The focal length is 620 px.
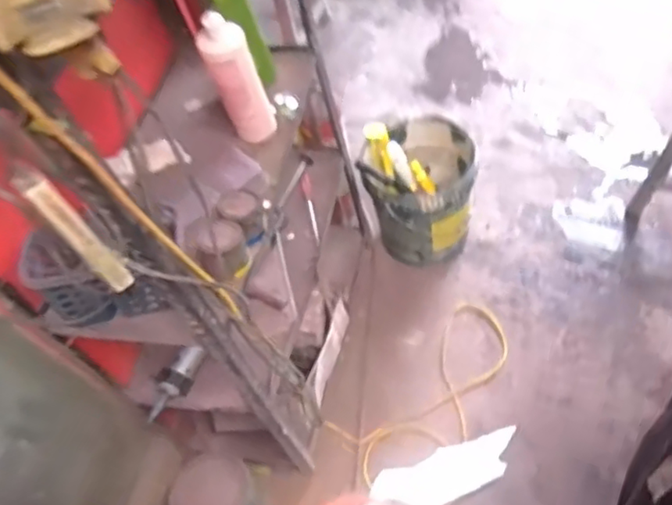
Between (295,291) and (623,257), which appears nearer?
(295,291)

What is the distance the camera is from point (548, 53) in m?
2.140

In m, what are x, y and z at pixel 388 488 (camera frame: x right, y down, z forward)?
(0.123, 0.540, 1.393)

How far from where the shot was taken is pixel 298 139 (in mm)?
1510

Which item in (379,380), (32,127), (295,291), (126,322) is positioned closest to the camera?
(32,127)

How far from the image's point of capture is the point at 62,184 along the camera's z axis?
0.617m

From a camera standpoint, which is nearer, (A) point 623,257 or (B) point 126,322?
(B) point 126,322

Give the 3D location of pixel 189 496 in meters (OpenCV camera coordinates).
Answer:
(-0.287, 0.487, 1.268)

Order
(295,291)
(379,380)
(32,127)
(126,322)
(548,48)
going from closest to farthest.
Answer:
1. (32,127)
2. (126,322)
3. (295,291)
4. (379,380)
5. (548,48)

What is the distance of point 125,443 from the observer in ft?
4.196

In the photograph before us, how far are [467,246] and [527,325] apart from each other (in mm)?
288

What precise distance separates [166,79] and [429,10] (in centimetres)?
135.1

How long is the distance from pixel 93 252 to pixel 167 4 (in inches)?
30.20

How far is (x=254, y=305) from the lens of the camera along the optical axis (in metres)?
1.305

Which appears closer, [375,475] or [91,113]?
[91,113]

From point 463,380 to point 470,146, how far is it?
1.935ft

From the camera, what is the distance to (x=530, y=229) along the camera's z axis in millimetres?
1679

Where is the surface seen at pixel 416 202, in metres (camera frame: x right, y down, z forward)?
(0.204, -0.123, 1.519)

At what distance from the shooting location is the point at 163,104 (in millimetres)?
1273

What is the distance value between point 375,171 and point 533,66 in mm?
931

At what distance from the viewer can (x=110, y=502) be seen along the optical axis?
1268 mm

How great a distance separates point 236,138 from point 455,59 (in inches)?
49.00

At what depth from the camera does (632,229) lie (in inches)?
64.91
